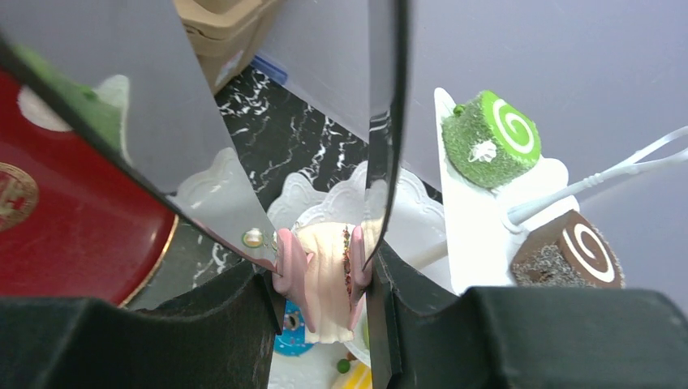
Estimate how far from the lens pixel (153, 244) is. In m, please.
0.347 m
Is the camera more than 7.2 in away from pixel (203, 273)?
yes
